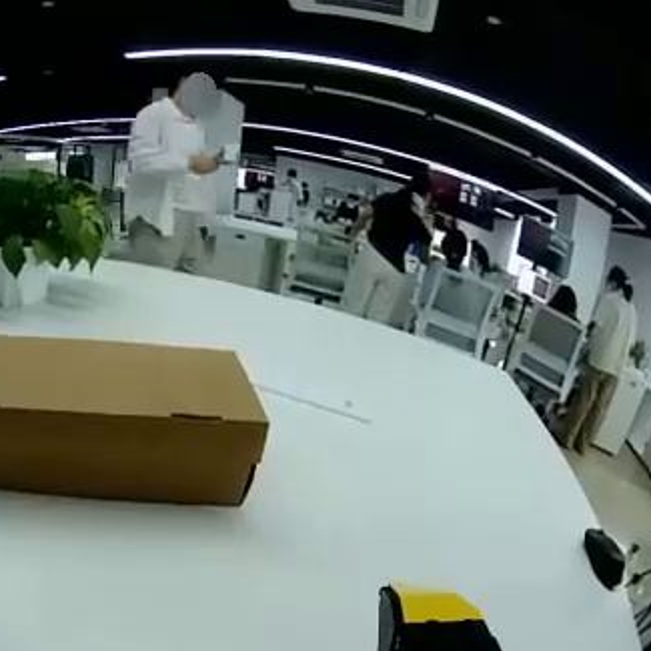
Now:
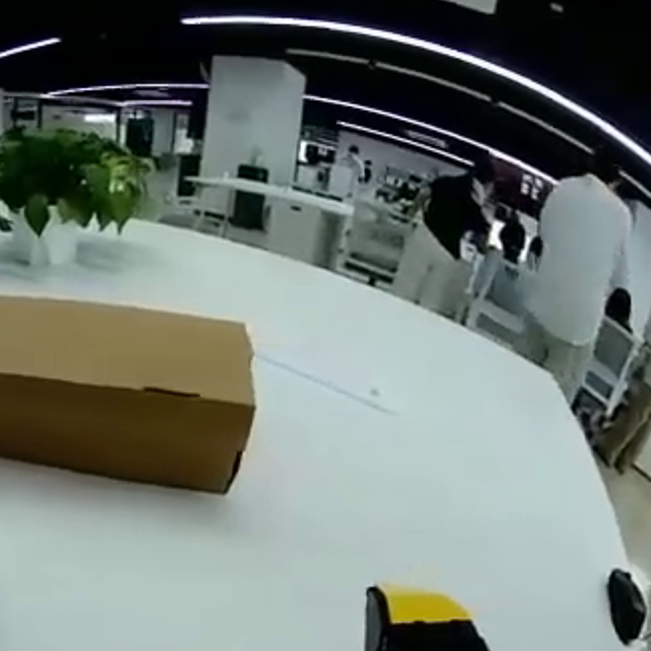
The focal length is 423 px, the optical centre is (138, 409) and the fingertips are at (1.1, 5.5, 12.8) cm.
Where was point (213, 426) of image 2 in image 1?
[230, 445]
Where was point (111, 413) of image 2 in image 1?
[130, 440]
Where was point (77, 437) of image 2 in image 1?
[100, 466]
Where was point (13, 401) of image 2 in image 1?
[39, 436]
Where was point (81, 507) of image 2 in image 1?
[108, 531]
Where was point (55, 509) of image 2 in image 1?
[83, 535]
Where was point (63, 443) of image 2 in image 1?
[85, 473]
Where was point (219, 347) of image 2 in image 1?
[223, 374]
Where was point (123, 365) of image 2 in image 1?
[143, 396]
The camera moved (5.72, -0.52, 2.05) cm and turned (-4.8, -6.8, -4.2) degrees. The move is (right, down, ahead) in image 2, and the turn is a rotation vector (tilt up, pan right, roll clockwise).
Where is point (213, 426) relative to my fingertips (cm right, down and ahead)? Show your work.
Same point in image 1: (230, 445)
Lens distortion: small
Without the rotation = (230, 445) rotated by (4.8, 6.8, 4.2) degrees = (282, 419)
Shift in x = 282 - 213 = 69 px
Pixels from centre = 282 - 138 = 144 px
Depth = (focal length * move right - pixels from centre * move ahead) / shift = (423 * 5.72 - 144 * 2.05) / 69 = (2419.56 - 295.2) / 69 = 2124.36 / 69 = 30.8 cm
Right of the camera = (x - centre x) * depth / focal length = (213 - 138) * 30.8 / 423 = 5.5 cm
Down from the camera = (y - centre y) * depth / focal length = (426 - 409) * 30.8 / 423 = 1.2 cm
Offset = (right, down, depth) - fingertips = (5.5, 1.2, 30.8) - (1.1, 5.5, 12.8) = (4.4, -4.3, 18.0) cm
Is that point where the fingertips would close? no
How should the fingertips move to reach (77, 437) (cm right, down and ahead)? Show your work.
Same point in image 1: (100, 466)
Lens distortion: small
Without the rotation = (100, 466) rotated by (4.8, 6.8, 4.2) degrees = (148, 429)
Shift in x = 148 - 77 = 71 px
Pixels from centre = 148 - 138 = 10 px
Depth = (focal length * move right - pixels from centre * move ahead) / shift = (423 * 5.72 - 10 * 2.05) / 71 = (2419.56 - 20.5) / 71 = 2399.06 / 71 = 33.8 cm
Right of the camera = (x - centre x) * depth / focal length = (77 - 138) * 33.8 / 423 = -4.9 cm
Down from the camera = (y - centre y) * depth / focal length = (437 - 409) * 33.8 / 423 = 2.2 cm
Offset = (right, down, depth) - fingertips = (-4.9, 2.2, 33.8) - (1.1, 5.5, 12.8) = (-6.0, -3.3, 21.0) cm
Is that point where the fingertips would close? no
